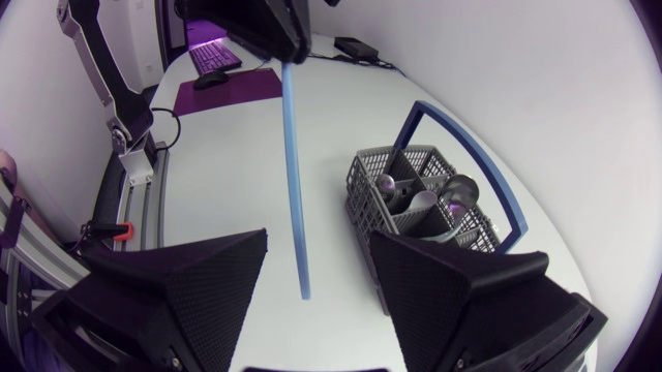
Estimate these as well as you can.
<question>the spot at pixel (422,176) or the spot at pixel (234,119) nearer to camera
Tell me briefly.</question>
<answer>the spot at pixel (422,176)</answer>
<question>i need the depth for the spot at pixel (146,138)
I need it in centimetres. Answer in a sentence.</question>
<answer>The depth is 33.8 centimeters.</answer>
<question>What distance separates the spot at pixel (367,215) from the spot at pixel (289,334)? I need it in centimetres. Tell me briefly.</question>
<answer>Best guess: 19.1 centimeters.</answer>
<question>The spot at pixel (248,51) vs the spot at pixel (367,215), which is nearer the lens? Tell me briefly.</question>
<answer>The spot at pixel (367,215).</answer>
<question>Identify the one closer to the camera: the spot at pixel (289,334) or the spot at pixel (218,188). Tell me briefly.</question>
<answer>Going with the spot at pixel (289,334).</answer>
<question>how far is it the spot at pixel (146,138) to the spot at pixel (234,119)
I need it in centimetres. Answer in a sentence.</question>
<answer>I'd say 25.1 centimeters.</answer>
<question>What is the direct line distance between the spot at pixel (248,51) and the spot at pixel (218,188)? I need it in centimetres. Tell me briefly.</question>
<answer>Just about 83.0 centimeters.</answer>
